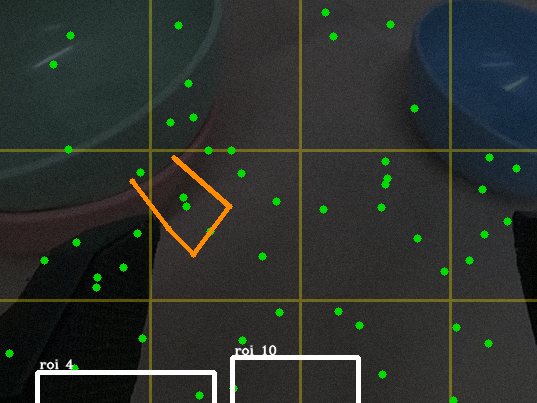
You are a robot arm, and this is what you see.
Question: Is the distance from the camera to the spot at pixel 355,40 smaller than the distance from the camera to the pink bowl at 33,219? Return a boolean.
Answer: false

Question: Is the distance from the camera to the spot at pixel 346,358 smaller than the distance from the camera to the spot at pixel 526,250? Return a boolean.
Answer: false

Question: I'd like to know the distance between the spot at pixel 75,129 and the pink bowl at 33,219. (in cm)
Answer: 10.3

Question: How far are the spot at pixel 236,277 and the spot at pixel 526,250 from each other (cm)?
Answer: 15.4

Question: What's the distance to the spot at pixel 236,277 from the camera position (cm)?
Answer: 23.5

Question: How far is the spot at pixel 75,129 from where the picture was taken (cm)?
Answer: 26.0

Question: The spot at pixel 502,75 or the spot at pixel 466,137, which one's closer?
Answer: spot at pixel 466,137

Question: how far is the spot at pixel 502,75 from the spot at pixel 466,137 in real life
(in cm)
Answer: 10.5

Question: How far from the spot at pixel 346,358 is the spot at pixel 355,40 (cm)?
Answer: 22.7

